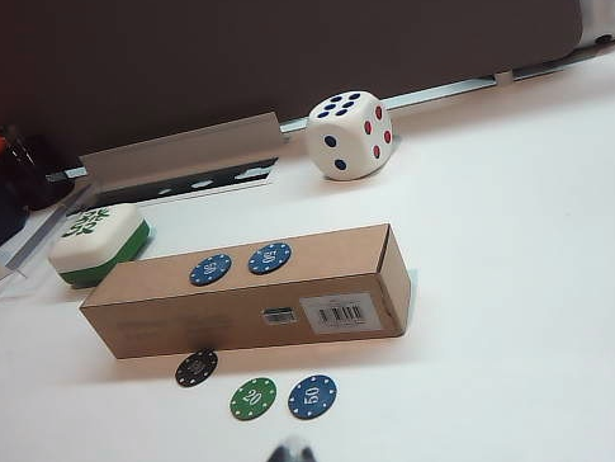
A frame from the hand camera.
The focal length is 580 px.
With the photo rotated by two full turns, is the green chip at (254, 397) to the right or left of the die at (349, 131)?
left
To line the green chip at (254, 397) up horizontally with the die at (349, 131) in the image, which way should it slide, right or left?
right
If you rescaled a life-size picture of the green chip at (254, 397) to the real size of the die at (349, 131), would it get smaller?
no
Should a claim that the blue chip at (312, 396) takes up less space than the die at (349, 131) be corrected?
no
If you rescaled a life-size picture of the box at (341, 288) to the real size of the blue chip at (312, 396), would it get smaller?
yes
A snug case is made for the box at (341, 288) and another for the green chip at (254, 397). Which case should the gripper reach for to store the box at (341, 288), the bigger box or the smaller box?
the bigger box
